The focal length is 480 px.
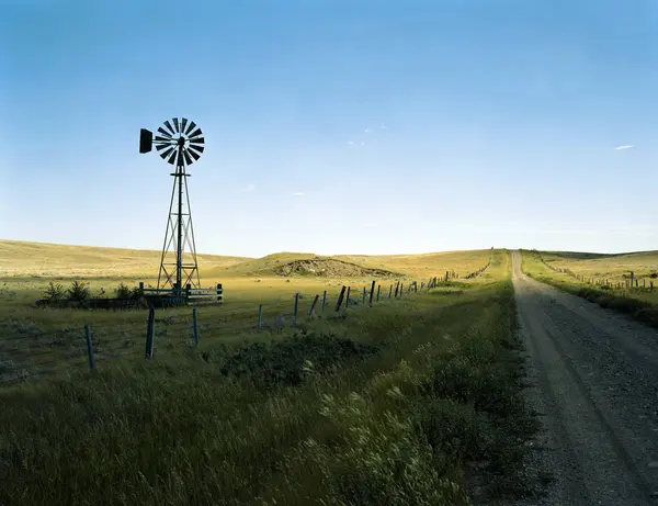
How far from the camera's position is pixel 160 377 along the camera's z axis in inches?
459

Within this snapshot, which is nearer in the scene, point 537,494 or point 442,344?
point 537,494

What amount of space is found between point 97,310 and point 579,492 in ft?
96.0

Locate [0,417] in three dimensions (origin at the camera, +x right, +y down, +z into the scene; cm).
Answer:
(-640, 321, 941)

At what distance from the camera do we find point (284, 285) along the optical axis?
6150cm

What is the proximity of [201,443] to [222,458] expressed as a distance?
2.75 ft

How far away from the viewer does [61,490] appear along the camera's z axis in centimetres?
605

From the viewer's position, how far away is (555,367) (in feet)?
41.4

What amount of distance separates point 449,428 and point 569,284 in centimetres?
6158

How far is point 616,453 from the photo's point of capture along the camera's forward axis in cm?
639

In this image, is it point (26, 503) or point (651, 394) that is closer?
point (26, 503)

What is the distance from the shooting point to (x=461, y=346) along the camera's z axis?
12.5 m

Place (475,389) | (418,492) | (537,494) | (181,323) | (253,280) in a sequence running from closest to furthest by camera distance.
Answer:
(418,492) < (537,494) < (475,389) < (181,323) < (253,280)

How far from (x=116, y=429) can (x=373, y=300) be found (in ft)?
103

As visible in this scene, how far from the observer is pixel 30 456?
718 centimetres

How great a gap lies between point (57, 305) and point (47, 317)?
642 cm

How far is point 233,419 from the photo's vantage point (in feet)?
26.9

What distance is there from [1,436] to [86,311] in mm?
21692

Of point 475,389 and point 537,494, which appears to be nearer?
point 537,494

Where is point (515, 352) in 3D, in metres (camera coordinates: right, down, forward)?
(5.67, 3.02, 14.63)

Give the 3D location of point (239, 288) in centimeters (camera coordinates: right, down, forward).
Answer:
(-1054, 414, 5694)

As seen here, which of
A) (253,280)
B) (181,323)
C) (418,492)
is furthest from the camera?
(253,280)

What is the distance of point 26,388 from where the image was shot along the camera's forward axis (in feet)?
37.1
